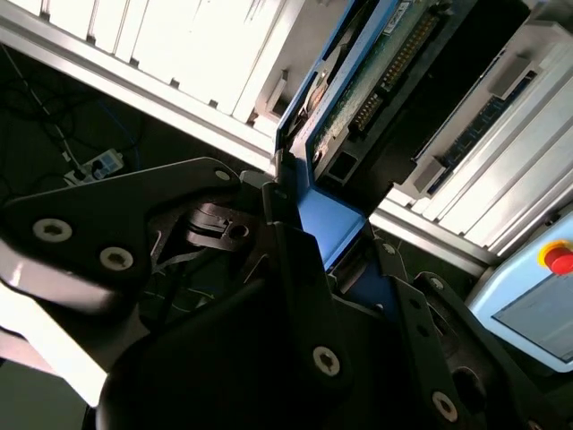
- Depth reading at the pendant at <528, 305> (cm)? Number only.
= 42.9
- Check whether the point at <27, 171> lies at a greater depth than the disk at <358, 99>.
= yep
- how far apart the point at <470, 162> and the disk at <358, 99>
I need it in cm. Number only.
= 29.9
- Answer this for the image: the point at <447, 78> closer to the camera than the point at <200, 21>?
= yep
- Depth estimate for the point at <118, 121>, please. I need it in cm. Number only.
= 119.0
- Need to know how much deeper the point at <14, 59> is than the point at <329, 383>. I need it in cm. Number only.
= 103.1
- Estimate depth: the point at <470, 162>. I need it in cm. Number only.
= 37.0
- Distance between the pendant at <528, 305> and the point at <118, 121> please
I need it in cm. Number only.
= 122.5
